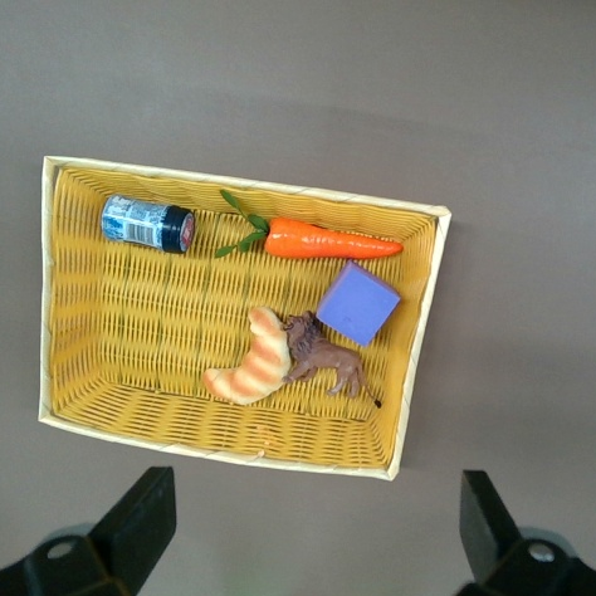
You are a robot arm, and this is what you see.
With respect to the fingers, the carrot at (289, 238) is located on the left.
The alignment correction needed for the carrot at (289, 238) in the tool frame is 5.3 centimeters left and 8.7 centimeters up.
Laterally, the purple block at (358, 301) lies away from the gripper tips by 1.8 centimeters right.
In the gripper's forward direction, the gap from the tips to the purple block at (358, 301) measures 32.8 centimeters.
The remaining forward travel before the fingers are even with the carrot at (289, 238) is 35.0 centimeters.
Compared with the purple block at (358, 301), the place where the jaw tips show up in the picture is lower.
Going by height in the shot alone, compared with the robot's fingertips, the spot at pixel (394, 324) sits higher.
